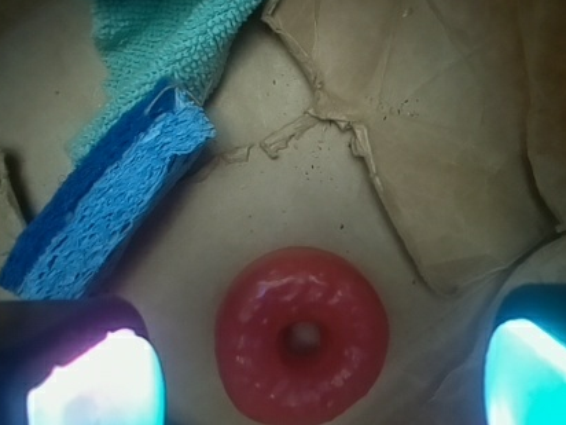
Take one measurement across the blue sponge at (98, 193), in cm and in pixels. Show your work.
Real size ~ 2.2 cm
Edges: (73, 173), (137, 225)
Size in pixels = sqrt((137 - 73)**2 + (225 - 173)**2) = 82 px
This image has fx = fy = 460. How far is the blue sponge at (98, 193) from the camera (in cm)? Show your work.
Distance from the camera = focal length * real size / size in pixels = 460 * 2.2 / 82 = 12.3 cm
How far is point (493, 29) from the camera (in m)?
0.162
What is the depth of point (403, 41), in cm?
16.4
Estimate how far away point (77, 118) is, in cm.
14.8
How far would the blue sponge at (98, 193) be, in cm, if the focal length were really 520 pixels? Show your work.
Distance from the camera = focal length * real size / size in pixels = 520 * 2.2 / 82 = 14.0 cm
